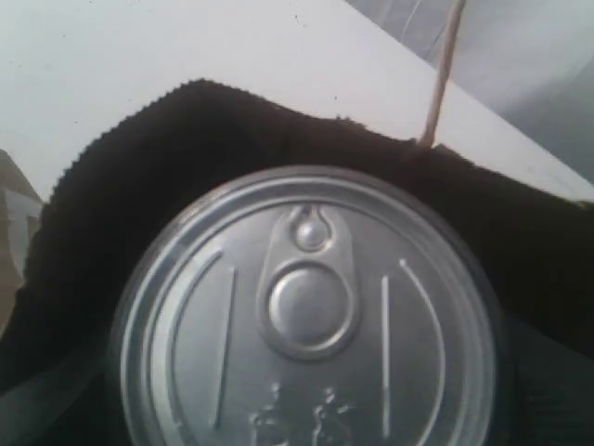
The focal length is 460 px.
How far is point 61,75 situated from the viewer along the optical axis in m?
0.454

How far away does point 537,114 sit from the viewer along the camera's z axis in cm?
58.5

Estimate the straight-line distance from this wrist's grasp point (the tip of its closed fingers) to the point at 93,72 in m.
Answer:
0.433

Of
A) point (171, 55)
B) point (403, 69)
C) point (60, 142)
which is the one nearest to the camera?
point (60, 142)

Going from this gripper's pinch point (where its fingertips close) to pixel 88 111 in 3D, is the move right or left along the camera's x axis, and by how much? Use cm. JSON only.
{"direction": "left", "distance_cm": 19.9}

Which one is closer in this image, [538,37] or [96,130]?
[96,130]

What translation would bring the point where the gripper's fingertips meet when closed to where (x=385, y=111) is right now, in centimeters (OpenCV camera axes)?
(9.8, -13.6, 39.0)

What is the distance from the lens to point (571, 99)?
54.6 centimetres

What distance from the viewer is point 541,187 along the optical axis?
0.495 metres

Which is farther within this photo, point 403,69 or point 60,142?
point 403,69

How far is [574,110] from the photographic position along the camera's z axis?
0.550 meters

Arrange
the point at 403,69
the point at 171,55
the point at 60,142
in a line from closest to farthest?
the point at 60,142, the point at 171,55, the point at 403,69

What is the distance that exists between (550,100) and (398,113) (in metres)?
0.205

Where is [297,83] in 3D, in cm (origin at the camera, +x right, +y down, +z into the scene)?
(0.2, -13.4, 50.8)

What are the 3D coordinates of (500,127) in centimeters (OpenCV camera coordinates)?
(23.6, -8.7, 53.0)

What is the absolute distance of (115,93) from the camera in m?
0.455

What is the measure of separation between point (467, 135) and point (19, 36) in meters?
0.484

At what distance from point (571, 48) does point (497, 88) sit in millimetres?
103

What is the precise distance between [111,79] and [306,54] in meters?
0.215

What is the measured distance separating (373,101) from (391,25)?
223 mm

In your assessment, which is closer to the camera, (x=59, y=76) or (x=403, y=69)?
(x=59, y=76)

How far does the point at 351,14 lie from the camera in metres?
0.585

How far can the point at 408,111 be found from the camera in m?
0.516

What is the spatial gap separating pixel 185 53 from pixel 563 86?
0.439m

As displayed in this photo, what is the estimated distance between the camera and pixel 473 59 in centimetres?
61.7

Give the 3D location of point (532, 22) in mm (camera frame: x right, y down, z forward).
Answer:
(276, -211, 539)
